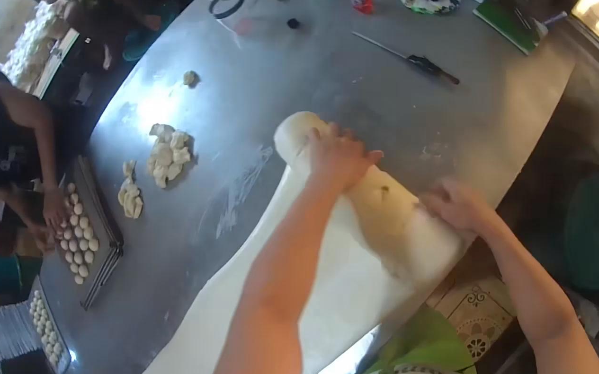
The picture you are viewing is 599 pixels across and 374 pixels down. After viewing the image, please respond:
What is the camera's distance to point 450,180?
519mm

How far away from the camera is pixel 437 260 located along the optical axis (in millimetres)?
419

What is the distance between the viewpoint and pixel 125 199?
0.747m

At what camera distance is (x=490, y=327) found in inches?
45.21

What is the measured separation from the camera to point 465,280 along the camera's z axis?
1.215 m

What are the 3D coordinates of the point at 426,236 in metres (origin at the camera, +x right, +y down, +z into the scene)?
(0.209, 0.083, 0.446)

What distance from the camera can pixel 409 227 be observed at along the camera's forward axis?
0.465 m

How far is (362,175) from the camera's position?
51.3 cm

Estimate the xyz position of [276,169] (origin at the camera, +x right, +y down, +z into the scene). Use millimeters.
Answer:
(-54, -40, 663)

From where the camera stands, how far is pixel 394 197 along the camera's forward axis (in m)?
0.494

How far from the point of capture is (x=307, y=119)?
0.559 metres

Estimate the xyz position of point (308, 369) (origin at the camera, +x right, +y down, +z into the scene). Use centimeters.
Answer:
(0.7, 39.3, 53.9)
